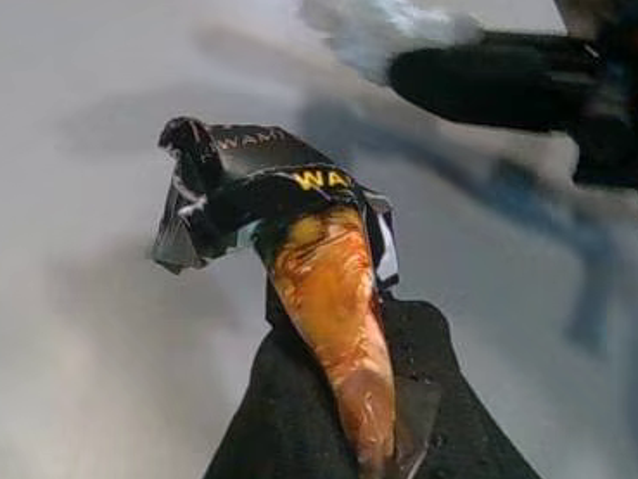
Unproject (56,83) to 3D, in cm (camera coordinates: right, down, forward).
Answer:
(-9.3, -5.5, 24.9)

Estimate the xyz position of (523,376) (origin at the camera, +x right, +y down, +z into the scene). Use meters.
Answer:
(0.058, 0.039, 0.201)

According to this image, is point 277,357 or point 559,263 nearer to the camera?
point 277,357

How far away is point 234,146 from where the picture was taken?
0.086m

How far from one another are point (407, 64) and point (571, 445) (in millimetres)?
126

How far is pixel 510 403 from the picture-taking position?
19.2 centimetres

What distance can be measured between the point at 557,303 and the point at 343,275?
170 mm

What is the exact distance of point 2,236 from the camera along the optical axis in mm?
194

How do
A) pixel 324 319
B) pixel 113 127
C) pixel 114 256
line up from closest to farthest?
pixel 324 319 < pixel 114 256 < pixel 113 127

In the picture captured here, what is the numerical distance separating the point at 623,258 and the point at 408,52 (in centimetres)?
10.3

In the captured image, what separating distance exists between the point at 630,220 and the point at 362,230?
0.216 m

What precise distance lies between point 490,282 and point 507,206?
0.041 m

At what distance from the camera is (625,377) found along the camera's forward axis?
209 mm

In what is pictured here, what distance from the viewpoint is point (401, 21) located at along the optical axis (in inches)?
9.16

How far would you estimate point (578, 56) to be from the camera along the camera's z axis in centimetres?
22.0

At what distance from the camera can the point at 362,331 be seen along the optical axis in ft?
0.233

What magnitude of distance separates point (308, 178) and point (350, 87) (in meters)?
0.212

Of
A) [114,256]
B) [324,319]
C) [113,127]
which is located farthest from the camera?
[113,127]

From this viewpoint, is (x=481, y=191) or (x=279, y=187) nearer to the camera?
(x=279, y=187)

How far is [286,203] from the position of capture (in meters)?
0.080

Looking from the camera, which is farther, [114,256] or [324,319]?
[114,256]

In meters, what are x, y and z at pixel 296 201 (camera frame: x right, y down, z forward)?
(-0.003, -0.004, 0.080)

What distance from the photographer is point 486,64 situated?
222mm
